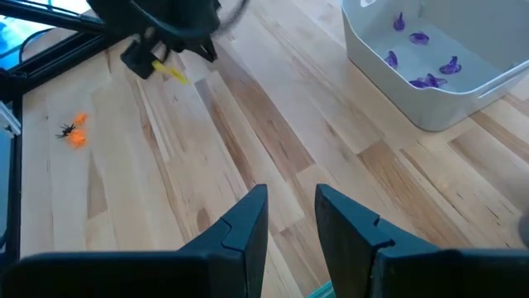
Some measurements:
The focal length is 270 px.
finger-to-white bin at x=476, y=29 gap	14.5 inches
fingers to the yellow tag at x=175, y=73 forward along the gripper's pointing direction	15.0 inches
left or right from the gripper to the yellow tag at x=175, y=73	left
